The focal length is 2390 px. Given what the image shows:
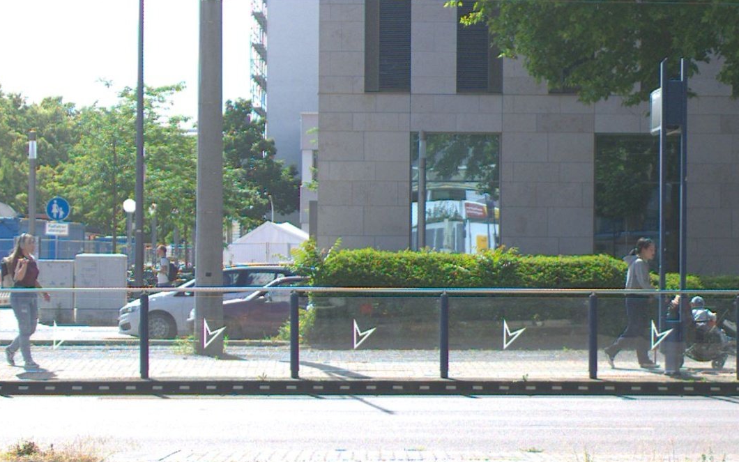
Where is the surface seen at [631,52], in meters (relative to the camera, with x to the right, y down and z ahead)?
(5.78, -3.90, 52.61)

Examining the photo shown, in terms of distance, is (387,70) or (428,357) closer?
(428,357)

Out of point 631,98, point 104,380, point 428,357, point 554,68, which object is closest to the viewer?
point 104,380

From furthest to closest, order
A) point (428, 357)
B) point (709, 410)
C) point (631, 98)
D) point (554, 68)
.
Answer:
point (631, 98) > point (554, 68) > point (428, 357) > point (709, 410)

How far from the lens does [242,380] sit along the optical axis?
2811 cm

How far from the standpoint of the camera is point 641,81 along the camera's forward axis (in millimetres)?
52504

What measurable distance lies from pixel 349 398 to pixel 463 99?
3781 centimetres

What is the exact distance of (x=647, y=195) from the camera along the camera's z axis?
2469 inches

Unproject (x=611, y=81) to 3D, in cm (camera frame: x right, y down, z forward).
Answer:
(531, -327, 5253)

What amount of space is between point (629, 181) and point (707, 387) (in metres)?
35.0

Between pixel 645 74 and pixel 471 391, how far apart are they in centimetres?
2574

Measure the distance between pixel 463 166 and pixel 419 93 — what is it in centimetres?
234

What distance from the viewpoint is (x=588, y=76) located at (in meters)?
65.2

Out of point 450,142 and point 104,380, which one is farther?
point 450,142

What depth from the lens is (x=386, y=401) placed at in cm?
2719

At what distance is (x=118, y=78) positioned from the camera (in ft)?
256

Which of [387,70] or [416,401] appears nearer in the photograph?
[416,401]

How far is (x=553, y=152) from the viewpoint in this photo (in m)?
65.0

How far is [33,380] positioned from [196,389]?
2.00 meters

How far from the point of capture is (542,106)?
6501 centimetres

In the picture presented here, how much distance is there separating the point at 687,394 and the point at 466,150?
37.4 meters

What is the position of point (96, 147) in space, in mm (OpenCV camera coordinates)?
(-8848, -2687, 77549)

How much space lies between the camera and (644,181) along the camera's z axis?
2473 inches
